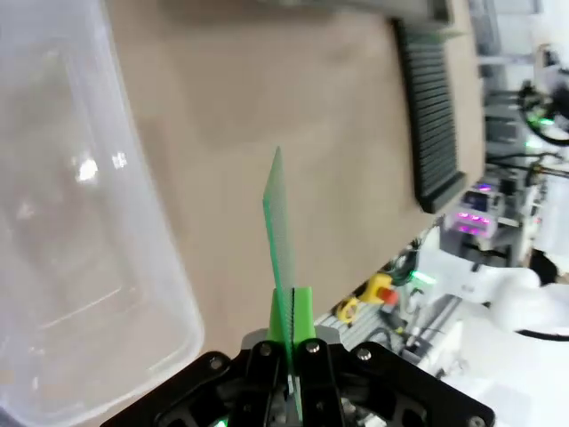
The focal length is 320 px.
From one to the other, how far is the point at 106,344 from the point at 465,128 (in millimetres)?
876

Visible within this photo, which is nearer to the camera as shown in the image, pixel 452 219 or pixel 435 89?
pixel 435 89

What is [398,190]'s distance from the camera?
583mm

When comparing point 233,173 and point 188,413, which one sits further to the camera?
point 233,173

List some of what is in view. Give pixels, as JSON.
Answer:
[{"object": "green PCB", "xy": [280, 223]}]

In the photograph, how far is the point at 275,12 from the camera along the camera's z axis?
0.347 metres

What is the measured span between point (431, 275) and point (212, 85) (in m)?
0.815

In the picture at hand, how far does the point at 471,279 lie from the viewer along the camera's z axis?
2.596 feet

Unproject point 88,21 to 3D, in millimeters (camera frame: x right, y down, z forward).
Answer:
(-187, -187, 226)

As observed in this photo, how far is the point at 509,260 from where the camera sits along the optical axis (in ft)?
8.341

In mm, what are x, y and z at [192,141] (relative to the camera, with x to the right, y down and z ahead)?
(-97, -81, 326)

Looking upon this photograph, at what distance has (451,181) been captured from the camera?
0.657 metres

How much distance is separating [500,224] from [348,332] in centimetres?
223.3

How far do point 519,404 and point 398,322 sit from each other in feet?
4.279

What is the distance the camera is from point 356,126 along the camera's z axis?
47.6cm

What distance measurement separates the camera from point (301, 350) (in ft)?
0.337

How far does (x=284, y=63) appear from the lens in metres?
0.373

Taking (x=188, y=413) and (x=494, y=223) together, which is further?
(x=494, y=223)
